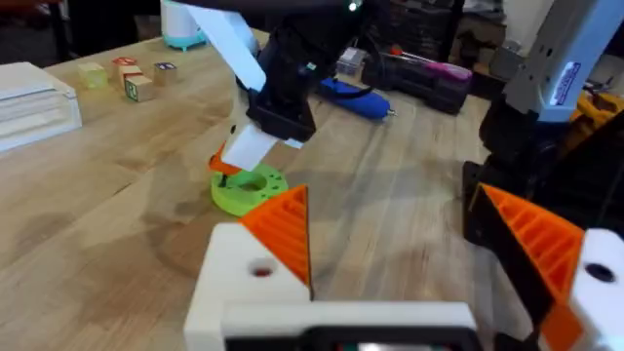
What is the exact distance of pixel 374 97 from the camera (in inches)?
25.72

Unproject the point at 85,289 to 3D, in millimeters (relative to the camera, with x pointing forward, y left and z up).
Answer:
(291, 184, -90)

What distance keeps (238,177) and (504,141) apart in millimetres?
331

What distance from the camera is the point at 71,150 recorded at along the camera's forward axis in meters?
0.430

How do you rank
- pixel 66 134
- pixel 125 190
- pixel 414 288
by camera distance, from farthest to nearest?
pixel 66 134 → pixel 125 190 → pixel 414 288

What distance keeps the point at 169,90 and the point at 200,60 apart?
0.164m

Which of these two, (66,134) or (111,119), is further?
(111,119)

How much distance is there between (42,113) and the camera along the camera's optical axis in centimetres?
44.4

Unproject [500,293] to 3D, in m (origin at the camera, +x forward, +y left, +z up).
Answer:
(0.377, -0.203, -0.122)

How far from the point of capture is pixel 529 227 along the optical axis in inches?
6.29

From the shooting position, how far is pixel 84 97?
537 mm

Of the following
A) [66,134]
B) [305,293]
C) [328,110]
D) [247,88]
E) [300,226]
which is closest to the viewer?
[305,293]

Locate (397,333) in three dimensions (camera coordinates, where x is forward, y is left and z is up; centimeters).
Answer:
(9.9, -2.4, -4.3)

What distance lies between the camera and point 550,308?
0.446 feet

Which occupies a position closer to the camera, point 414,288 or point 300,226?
point 300,226

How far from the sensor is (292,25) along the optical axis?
0.898ft

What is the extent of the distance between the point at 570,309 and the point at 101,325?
297 millimetres

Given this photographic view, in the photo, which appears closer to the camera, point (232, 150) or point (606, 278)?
point (606, 278)

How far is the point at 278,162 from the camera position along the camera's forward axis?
1.621ft

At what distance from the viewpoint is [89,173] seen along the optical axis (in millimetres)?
404

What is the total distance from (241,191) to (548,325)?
31.3 centimetres

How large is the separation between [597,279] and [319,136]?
0.466m

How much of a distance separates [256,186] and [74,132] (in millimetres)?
254
